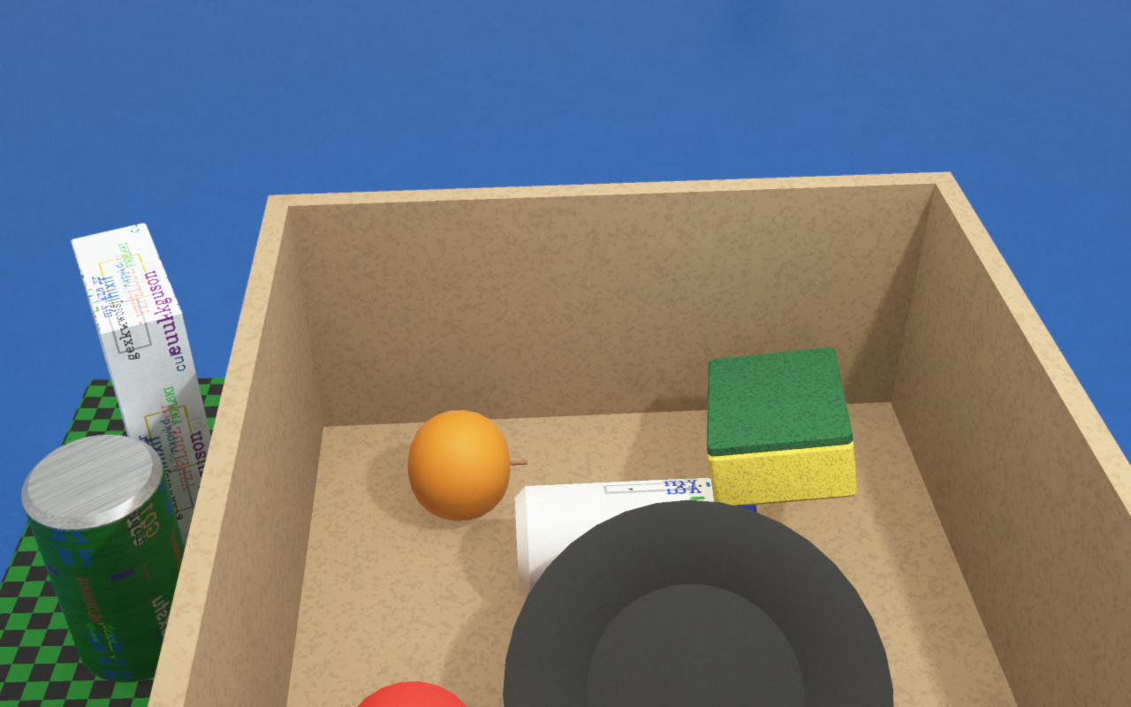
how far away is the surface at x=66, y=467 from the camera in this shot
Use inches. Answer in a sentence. From the viewpoint of this photo, the surface at x=66, y=467 is 24.1 in away.
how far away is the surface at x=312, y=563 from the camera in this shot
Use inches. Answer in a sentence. From the viewpoint of this photo, the surface at x=312, y=563 is 28.4 in away.
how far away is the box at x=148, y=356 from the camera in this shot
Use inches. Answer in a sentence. From the viewpoint of this photo, the box at x=148, y=356 is 24.2 in away.
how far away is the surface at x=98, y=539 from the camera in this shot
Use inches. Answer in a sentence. From the viewpoint of this photo, the surface at x=98, y=539 is 23.3 in away.
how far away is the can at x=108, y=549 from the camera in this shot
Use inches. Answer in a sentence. From the viewpoint of this photo, the can at x=108, y=549 is 23.5 in away.
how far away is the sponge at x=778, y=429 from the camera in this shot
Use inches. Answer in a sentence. From the viewpoint of this photo, the sponge at x=778, y=429 is 25.8 in away.
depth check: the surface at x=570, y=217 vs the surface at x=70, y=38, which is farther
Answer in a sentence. Of the surface at x=570, y=217 and the surface at x=70, y=38, the camera is farther from the surface at x=70, y=38.
